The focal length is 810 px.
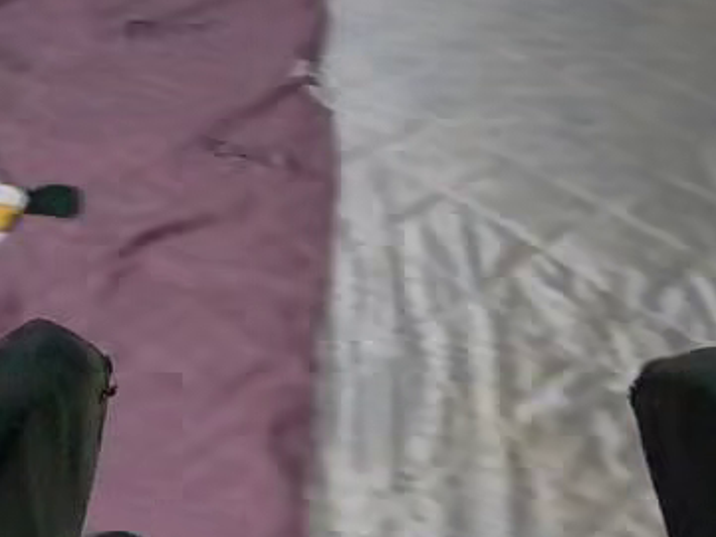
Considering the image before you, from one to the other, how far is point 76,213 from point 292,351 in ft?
0.728

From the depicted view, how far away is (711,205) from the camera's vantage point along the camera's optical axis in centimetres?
76.3

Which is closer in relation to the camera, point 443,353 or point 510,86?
point 443,353

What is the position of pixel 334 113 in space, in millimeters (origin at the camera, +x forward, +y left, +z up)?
(800, 25, 148)

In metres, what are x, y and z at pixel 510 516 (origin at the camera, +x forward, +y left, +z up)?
(0.478, -0.090, -0.148)

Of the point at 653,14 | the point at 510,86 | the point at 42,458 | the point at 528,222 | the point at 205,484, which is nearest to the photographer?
the point at 42,458

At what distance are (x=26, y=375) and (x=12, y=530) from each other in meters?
0.017

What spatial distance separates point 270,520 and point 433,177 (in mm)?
405

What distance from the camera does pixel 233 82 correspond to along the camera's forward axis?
77.7 cm

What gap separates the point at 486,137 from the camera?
31.70 inches

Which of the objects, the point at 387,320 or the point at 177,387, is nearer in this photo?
the point at 177,387

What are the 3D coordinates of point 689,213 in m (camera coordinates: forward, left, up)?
(0.750, -0.294, 0.048)

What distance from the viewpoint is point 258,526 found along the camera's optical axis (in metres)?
0.415

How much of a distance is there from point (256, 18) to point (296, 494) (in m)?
0.594

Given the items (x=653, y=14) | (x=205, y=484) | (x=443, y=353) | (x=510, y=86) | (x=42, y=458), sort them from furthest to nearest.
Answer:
(x=653, y=14) > (x=510, y=86) > (x=443, y=353) > (x=205, y=484) > (x=42, y=458)

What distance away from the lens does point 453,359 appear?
1.874 feet

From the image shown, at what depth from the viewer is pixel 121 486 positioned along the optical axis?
17.01 inches

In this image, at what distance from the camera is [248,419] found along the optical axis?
0.464m

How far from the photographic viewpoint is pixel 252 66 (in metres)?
0.803

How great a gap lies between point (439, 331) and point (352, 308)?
6.6cm

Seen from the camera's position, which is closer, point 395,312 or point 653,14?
point 395,312

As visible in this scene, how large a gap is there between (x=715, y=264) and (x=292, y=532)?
453 millimetres

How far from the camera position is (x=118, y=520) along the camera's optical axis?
1.365ft
